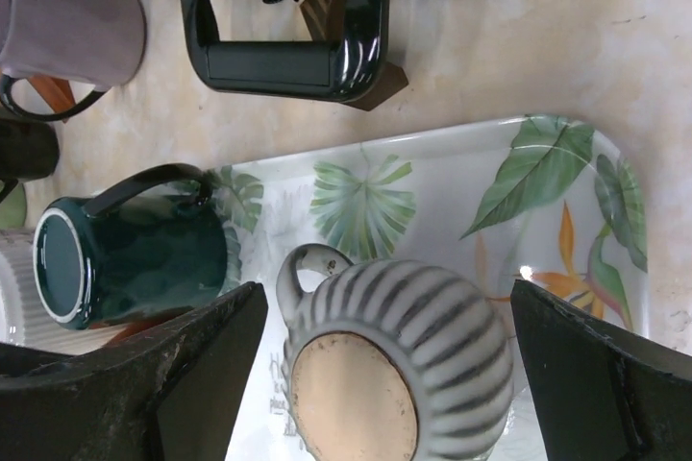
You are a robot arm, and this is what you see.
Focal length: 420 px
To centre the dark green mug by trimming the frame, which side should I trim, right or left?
right
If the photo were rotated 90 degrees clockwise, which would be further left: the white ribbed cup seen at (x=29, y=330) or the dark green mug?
the white ribbed cup
